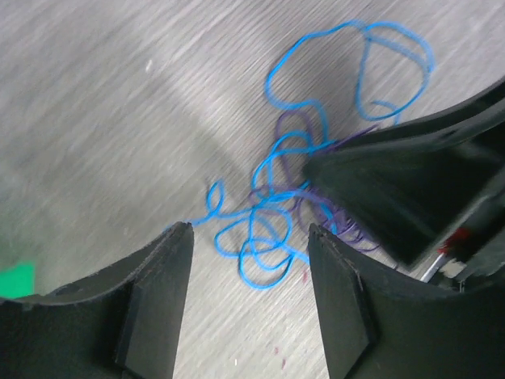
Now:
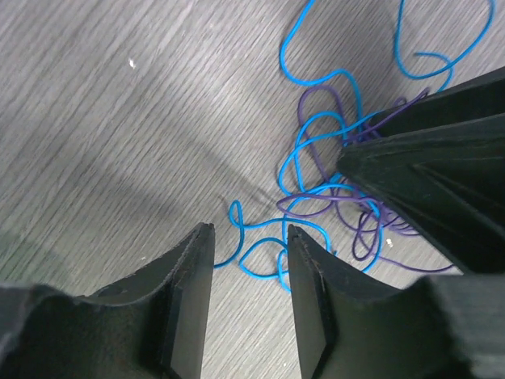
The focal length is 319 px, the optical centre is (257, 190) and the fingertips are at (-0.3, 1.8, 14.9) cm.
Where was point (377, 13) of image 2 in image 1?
[344, 67]
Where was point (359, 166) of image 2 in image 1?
[320, 171]
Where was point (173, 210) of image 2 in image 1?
[159, 194]
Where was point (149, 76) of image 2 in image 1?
[159, 80]
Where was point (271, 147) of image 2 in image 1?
[250, 153]
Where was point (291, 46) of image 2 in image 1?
[275, 78]
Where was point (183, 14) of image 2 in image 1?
[195, 38]
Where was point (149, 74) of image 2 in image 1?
[160, 79]
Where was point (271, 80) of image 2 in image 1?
[256, 101]
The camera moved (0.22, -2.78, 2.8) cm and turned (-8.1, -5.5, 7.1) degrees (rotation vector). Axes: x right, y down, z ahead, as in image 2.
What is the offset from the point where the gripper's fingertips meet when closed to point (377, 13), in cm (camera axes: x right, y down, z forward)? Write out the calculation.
In image 1: (344, 67)
Lens distortion: small
Without the rotation = (344, 67) rotated by (8.1, 5.5, -7.1) degrees = (365, -6)
Disparity in y = -6 − 13 = -19 px
Pixels from centre = -6 − 190 = -196 px
Depth = (focal length × move down − pixels from centre × move ahead) ÷ disparity = (319 × (-2.78) − (-196) × 2.8) ÷ (-19) = (-886.82 − (-548.8)) ÷ (-19) = -338.02 ÷ (-19) = 17.8 cm
Right of the camera ≈ 6.8 cm
Down from the camera ≈ -10.1 cm
Offset = (right, down, depth) − fingertips = (6.8, -10.1, 17.8) − (-0.3, 1.8, 14.9) = (7.1, -11.9, 2.9) cm
Between the fingers? no
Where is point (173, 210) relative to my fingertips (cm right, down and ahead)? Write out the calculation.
In image 1: (159, 194)
Lens distortion: small
Without the rotation = (159, 194) rotated by (8.1, 5.5, -7.1) degrees = (190, 159)
Disparity in y = 159 − 210 = -51 px
Pixels from centre = 159 − 190 = -31 px
Depth = (focal length × move down − pixels from centre × move ahead) ÷ disparity = (319 × (-2.78) − (-31) × 2.8) ÷ (-51) = (-886.82 − (-86.8)) ÷ (-51) = -800.02 ÷ (-51) = 15.7 cm
Right of the camera = (x − centre x) × depth ÷ focal length = (173 − 257) × 15.7 ÷ 319 = -4.1 cm
Down from the camera = (y − centre y) × depth ÷ focal length = (210 − 190) × 15.7 ÷ 319 = 1.0 cm
Offset = (right, down, depth) − fingertips = (-4.1, 1.0, 15.7) − (-0.3, 1.8, 14.9) = (-3.8, -0.8, 0.8) cm
Between the fingers? maybe
